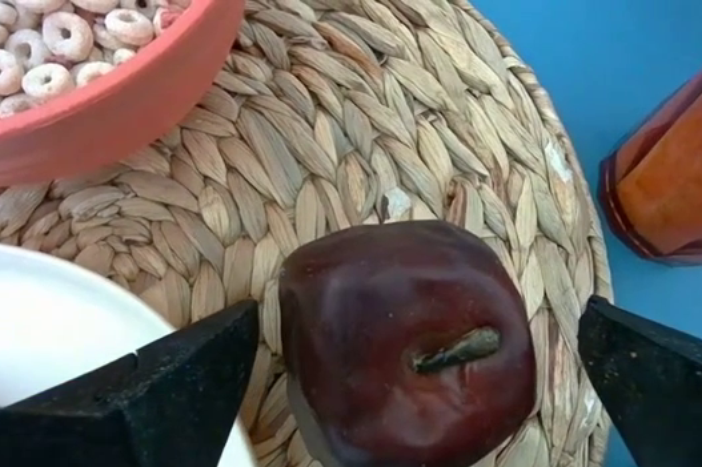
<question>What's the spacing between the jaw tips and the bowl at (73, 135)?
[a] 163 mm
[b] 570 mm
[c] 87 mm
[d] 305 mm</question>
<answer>[c] 87 mm</answer>
